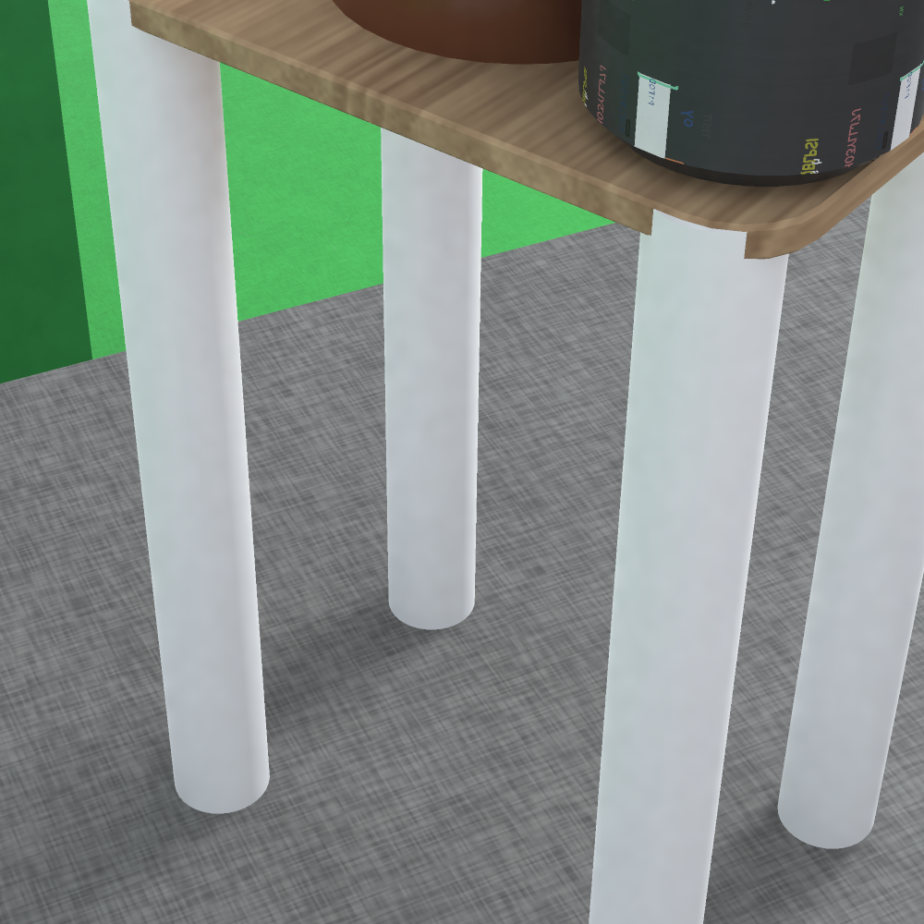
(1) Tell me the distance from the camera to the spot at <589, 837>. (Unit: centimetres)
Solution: 61.9 cm.
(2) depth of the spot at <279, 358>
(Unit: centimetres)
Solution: 81.0 cm.
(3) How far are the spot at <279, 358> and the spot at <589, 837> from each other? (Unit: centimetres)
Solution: 26.7 cm.
